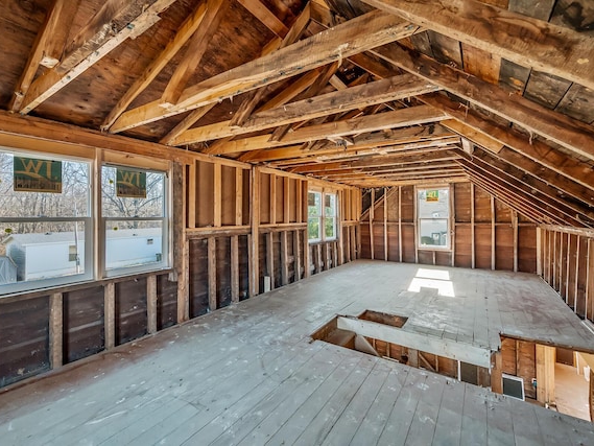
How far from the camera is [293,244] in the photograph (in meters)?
6.16

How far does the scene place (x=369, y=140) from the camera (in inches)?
137

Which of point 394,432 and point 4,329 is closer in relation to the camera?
point 394,432

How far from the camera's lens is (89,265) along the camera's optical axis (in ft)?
9.96

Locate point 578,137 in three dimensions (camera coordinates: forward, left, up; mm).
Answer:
(1266, -1309, 397)

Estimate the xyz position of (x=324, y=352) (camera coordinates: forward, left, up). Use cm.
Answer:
(289, -28, -134)

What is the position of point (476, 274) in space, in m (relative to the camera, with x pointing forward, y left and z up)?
(6.65, -4.33, -1.23)

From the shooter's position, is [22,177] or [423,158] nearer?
[22,177]

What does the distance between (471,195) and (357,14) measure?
729 cm

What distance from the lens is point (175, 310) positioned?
12.4 feet

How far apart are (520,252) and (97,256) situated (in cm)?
864

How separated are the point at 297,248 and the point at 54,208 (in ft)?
13.6

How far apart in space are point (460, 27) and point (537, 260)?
7960 millimetres

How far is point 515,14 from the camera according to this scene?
0.84 m

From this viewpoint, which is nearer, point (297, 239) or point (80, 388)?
point (80, 388)

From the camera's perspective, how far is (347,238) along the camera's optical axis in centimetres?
852

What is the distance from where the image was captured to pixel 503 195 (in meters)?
5.54

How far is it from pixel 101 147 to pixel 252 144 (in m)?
1.65

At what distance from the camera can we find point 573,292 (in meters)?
4.14

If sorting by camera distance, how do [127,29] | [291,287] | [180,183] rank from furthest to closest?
[291,287]
[180,183]
[127,29]

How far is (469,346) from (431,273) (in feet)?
13.7

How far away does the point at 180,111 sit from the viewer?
2.29 m

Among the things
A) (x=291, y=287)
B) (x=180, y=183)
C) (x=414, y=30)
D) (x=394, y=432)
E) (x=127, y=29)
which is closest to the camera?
(x=414, y=30)
